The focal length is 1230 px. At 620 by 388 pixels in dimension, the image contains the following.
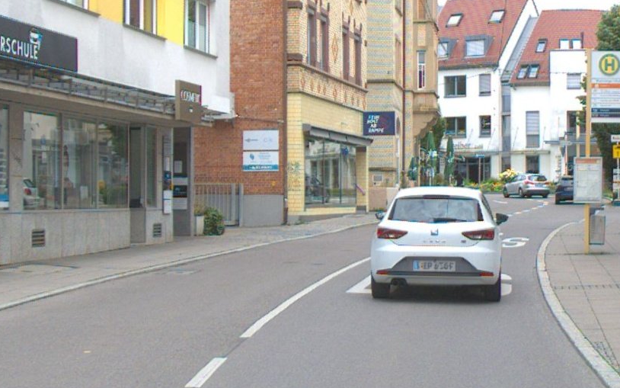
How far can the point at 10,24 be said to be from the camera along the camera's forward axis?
18819 millimetres

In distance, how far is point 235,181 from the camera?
40082 millimetres

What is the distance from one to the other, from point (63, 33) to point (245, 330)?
1167cm

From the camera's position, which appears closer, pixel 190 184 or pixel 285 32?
pixel 190 184

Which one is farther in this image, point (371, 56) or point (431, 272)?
point (371, 56)

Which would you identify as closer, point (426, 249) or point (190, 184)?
point (426, 249)

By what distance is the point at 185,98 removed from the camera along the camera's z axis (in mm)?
26209

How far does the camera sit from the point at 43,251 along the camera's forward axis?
22.4m

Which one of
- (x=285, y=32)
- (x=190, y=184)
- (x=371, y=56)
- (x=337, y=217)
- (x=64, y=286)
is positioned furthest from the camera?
(x=371, y=56)

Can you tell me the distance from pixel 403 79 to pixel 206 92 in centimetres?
2869

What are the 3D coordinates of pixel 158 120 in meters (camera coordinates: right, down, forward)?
(-3.26, -1.51, 26.65)

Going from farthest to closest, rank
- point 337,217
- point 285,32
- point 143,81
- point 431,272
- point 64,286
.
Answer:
point 337,217 > point 285,32 > point 143,81 > point 64,286 > point 431,272

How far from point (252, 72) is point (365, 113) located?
905cm

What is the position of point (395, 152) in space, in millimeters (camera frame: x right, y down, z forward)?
(3868, -1806, 55410)

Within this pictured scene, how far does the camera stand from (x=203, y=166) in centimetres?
4052

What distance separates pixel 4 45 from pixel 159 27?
9789mm

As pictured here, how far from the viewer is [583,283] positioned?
17978mm

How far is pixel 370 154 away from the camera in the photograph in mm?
55352

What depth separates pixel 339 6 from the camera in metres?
45.0

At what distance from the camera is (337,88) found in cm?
4435

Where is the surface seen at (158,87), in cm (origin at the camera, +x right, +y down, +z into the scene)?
(-338, -229, 2787)

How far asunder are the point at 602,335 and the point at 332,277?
7178 mm

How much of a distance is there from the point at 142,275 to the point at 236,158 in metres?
20.0
